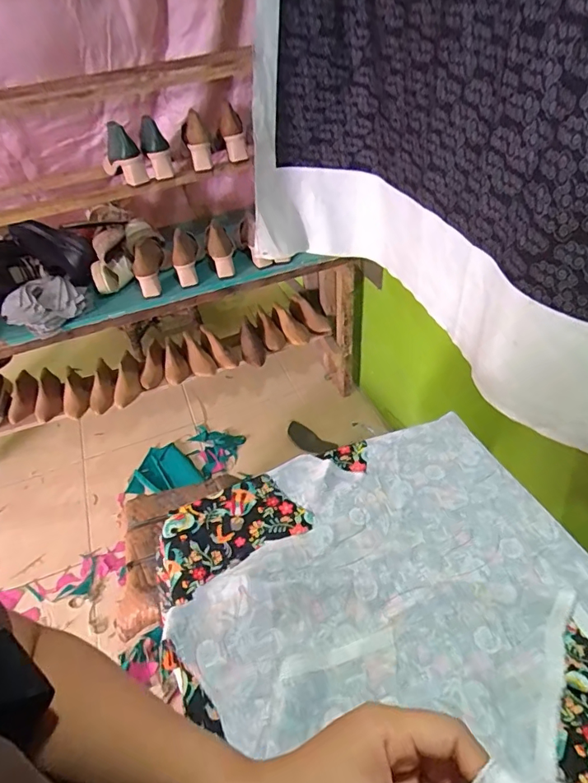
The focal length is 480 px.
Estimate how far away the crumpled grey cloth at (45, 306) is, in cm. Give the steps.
Opposite edges: (8, 324), (65, 278)
Actual span parallel to the image plane ≈ 18.9 cm
Apparent span = √((65 − 8)² + (324 − 278)²) = 73 px
Depth = focal length × actual span ÷ apparent span = 480 × 18.9 ÷ 73 = 124.3 cm
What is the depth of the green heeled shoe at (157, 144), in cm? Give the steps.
Opposite edges: (141, 117), (171, 178)
Actual span parallel to the image plane ≈ 16.9 cm
Apparent span = √((171 − 141)² + (178 − 117)²) = 68 px
Depth = focal length × actual span ÷ apparent span = 480 × 16.9 ÷ 68 = 119.3 cm
